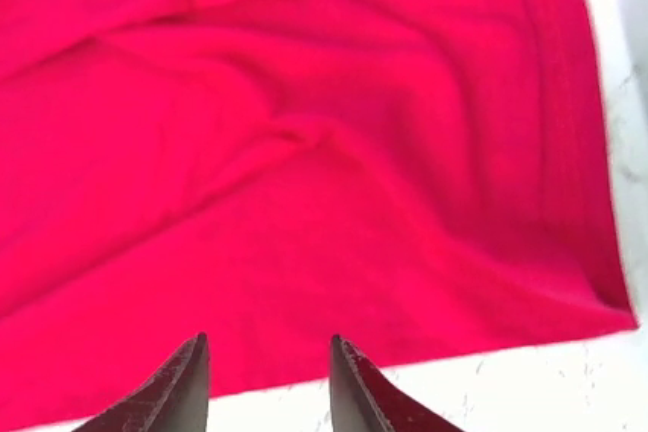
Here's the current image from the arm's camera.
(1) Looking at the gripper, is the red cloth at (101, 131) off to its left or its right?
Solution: Easy: left.
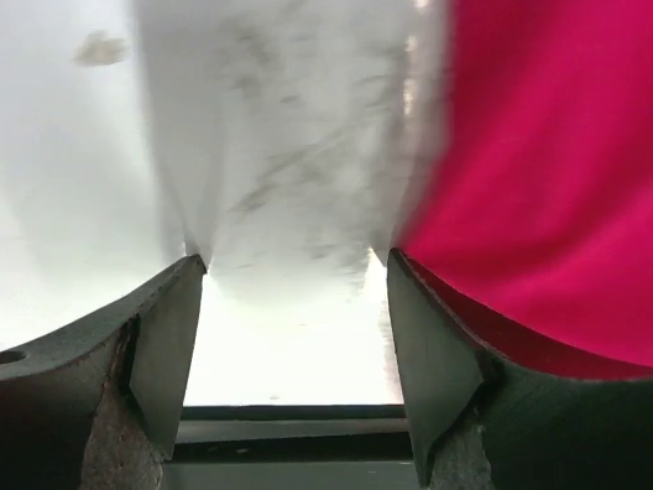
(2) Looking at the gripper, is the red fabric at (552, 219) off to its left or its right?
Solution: Easy: right.
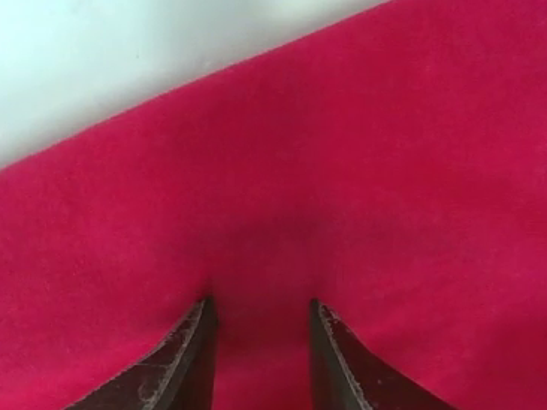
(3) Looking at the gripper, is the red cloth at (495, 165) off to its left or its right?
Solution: Easy: right.
